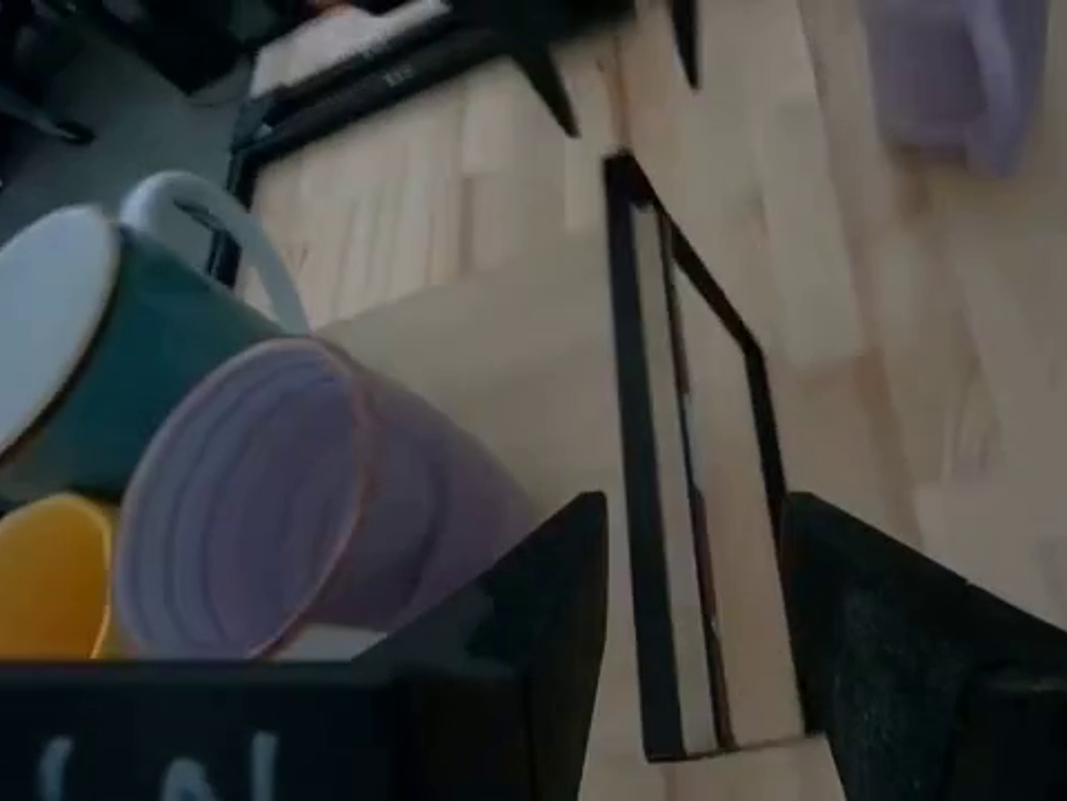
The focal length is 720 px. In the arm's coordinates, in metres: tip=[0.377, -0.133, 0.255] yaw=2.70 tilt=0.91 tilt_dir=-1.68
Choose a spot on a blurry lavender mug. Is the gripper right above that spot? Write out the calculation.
Blurry lavender mug: pixel (952, 72)
Going straight down, the gripper lands at: (892, 704)
Offset right in the image: about 0.084 m
Offset up in the image: about 0.283 m
Image right, in the arm's axes = (cos(yaw), sin(yaw)) = (cos(2.70), sin(2.70)) = (-0.904, 0.427)
Image up, in the arm's axes = (-sin(yaw), cos(yaw)) = (-0.427, -0.904)
Move = offset right * image right + offset up * image up = 0.084 * (-0.904, 0.427) + 0.283 * (-0.427, -0.904) = (-0.197, -0.220) m
Target = tip + move = (0.377, -0.133) + (-0.197, -0.220) = (0.180, -0.353) m
Length of the move = sqrt((-0.197)^2 + (-0.220)^2) = 0.295 m
Lined up (within 0.02 m)? 0.295 >= 0.02, so no
